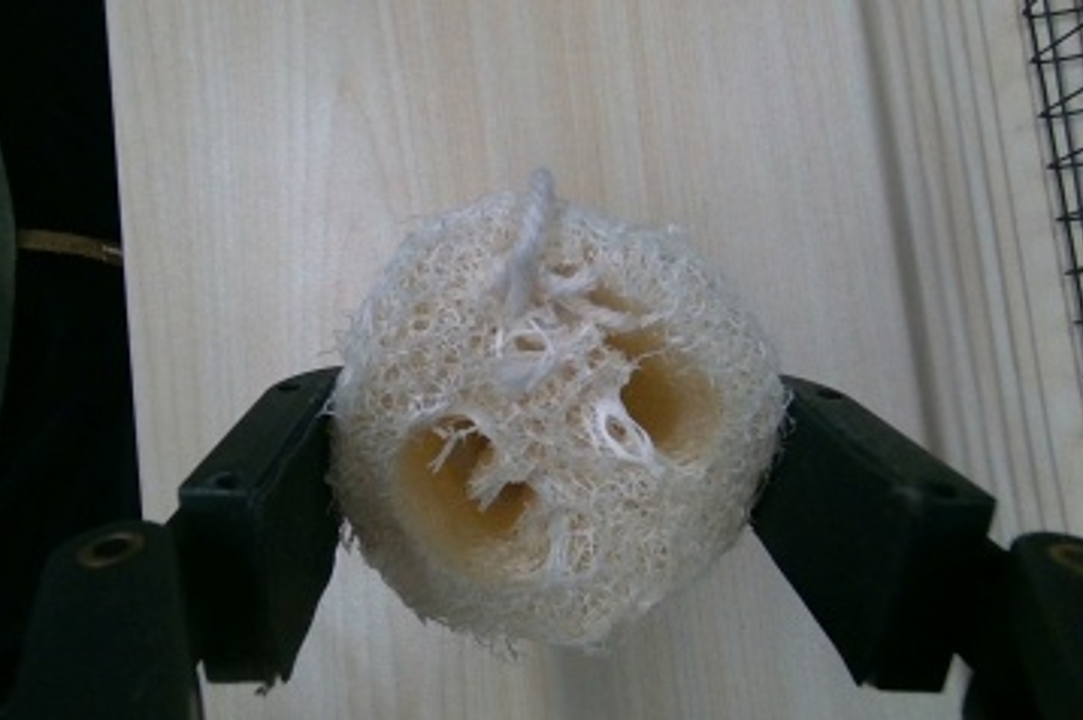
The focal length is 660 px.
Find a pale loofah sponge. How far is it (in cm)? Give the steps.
Pixel: (561, 400)
Edge pixels: (363, 553), (717, 278)
Size in the image = sqrt((717 - 363)^2 + (553 - 278)^2) = 448 px
True size ≈ 5.7 cm
Depth = focal length * true size / size in the image = 660 * 5.7 / 448 = 8.4 cm
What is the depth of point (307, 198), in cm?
18.4
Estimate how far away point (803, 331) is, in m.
0.17
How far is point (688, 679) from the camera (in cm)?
16.5
